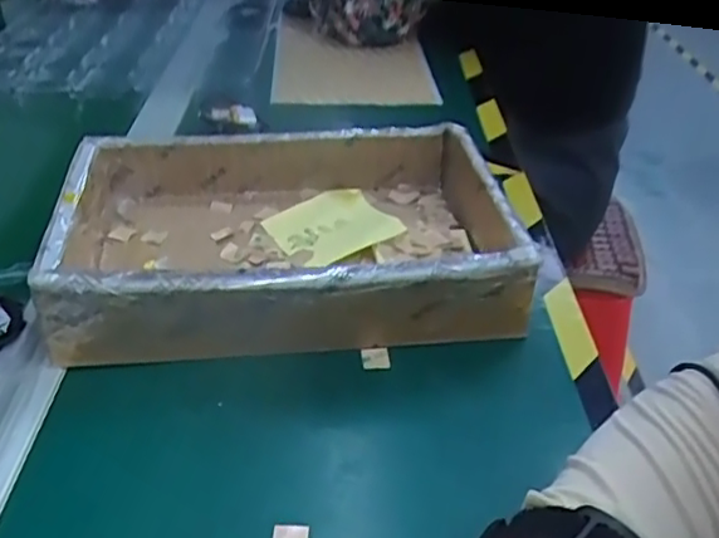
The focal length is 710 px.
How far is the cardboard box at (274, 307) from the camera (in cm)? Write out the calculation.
Opposite edges: (28, 279), (536, 246)
Actual size ~ 32.6 cm
Size in the image = sqrt((536 - 28)**2 + (279 - 246)**2) = 509 px
Depth = focal length * actual size / size in the image = 710 * 32.6 / 509 = 45.5 cm
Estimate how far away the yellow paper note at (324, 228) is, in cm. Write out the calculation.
Opposite edges: (260, 223), (405, 230)
Actual size ~ 9.8 cm
Size in the image = sqrt((405 - 260)**2 + (230 - 223)**2) = 145 px
Depth = focal length * actual size / size in the image = 710 * 9.8 / 145 = 48.0 cm
